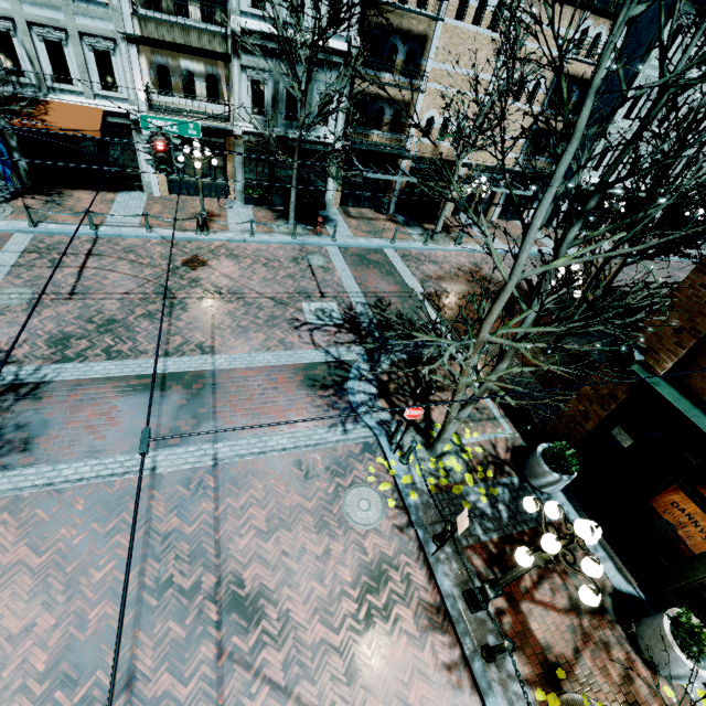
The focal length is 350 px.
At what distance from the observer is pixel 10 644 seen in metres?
5.55

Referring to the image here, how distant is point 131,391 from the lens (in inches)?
368

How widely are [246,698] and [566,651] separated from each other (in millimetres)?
5907

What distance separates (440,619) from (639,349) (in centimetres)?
674

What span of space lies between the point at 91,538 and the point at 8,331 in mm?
7155

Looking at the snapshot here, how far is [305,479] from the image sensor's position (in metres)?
8.46

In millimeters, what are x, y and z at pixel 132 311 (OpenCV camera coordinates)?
(-7238, -1360, 11609)

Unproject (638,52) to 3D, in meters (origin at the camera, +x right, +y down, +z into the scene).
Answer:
(16.21, -17.08, 20.06)

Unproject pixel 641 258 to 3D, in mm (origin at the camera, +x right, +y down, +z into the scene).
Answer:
(9034, -2954, 11055)

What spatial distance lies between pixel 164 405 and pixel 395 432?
19.9 feet

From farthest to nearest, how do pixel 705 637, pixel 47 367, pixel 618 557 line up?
pixel 47 367 > pixel 618 557 > pixel 705 637

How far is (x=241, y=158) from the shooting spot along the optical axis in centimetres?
1805

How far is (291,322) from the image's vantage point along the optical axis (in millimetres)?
12727

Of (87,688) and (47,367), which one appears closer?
(87,688)

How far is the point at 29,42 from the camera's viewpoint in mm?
13492

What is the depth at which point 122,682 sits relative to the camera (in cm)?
548

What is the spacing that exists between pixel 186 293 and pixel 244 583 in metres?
9.76

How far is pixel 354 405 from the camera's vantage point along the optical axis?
10.4m

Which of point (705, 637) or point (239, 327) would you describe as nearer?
point (705, 637)

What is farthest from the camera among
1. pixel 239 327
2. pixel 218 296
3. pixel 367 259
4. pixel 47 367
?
pixel 367 259

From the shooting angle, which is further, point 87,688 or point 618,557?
point 618,557

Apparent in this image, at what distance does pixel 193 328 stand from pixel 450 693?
36.3 ft

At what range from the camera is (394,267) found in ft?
56.9
